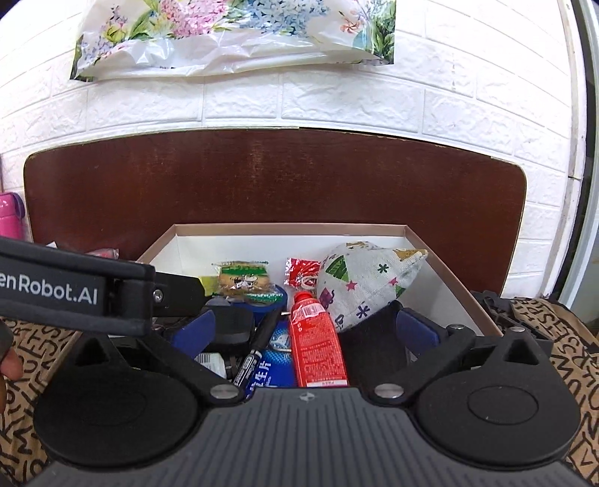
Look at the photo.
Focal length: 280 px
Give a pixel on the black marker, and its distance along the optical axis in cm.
<258, 346>, 19.4 centimetres
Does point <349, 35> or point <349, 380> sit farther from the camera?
Point <349, 35>
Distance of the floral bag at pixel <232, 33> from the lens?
25.7 centimetres
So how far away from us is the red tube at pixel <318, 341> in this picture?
20.0 centimetres
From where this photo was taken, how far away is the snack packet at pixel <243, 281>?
25.6 centimetres
